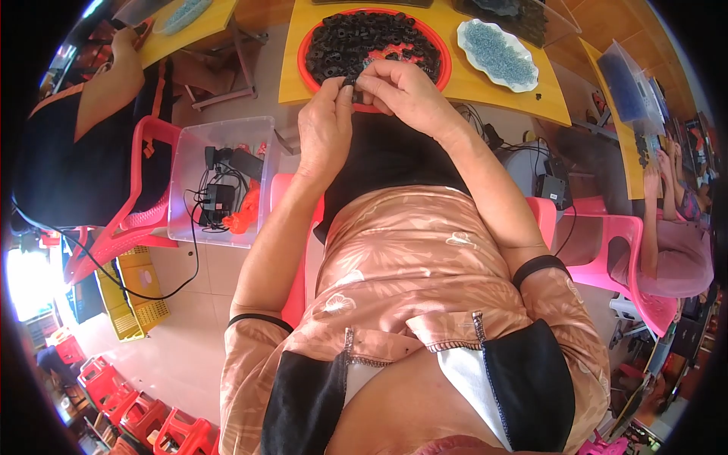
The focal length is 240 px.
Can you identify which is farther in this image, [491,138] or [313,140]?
[491,138]

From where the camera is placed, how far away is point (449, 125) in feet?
0.712

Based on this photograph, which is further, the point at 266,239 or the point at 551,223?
the point at 551,223

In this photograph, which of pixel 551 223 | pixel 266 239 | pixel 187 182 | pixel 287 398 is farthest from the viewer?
pixel 187 182

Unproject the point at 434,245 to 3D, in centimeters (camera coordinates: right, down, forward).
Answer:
(7.4, 1.6, 26.4)

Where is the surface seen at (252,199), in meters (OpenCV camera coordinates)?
(-0.301, -0.081, 0.543)

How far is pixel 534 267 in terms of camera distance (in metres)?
0.219

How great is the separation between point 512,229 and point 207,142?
75.7cm

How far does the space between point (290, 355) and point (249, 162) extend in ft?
1.769

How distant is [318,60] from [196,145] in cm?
47.2

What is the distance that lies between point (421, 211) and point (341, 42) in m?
0.296

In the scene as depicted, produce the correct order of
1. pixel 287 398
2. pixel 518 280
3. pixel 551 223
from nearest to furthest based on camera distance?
pixel 287 398
pixel 518 280
pixel 551 223

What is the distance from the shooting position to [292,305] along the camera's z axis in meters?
0.337

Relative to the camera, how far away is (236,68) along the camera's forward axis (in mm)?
795

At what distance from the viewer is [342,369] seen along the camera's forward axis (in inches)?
6.50

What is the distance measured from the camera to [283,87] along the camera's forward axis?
0.306 m

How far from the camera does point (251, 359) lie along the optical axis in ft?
0.657

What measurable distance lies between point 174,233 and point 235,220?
0.189m

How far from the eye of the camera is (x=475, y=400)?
0.426 ft

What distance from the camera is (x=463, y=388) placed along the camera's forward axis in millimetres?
140

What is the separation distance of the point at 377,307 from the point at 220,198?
1.763 ft

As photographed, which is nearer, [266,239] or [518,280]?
[518,280]

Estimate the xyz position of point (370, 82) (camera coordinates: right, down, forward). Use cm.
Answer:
(0.1, -17.0, 22.9)
